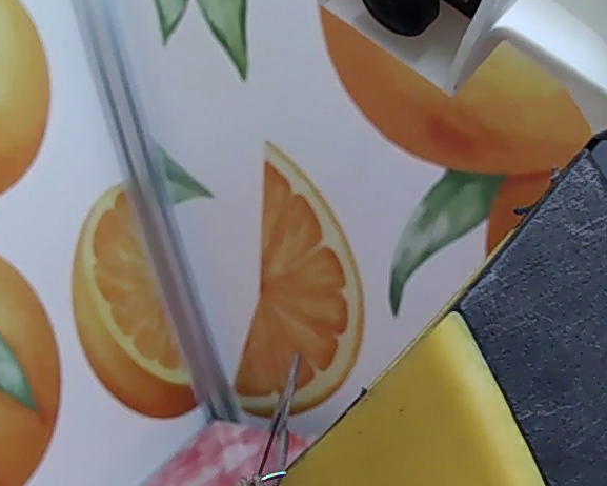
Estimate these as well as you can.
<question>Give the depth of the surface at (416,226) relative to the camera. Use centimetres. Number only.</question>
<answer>66.8</answer>
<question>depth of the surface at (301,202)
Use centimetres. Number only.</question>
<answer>72.2</answer>
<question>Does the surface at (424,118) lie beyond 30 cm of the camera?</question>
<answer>yes</answer>
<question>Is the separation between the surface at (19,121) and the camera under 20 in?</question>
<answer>no</answer>
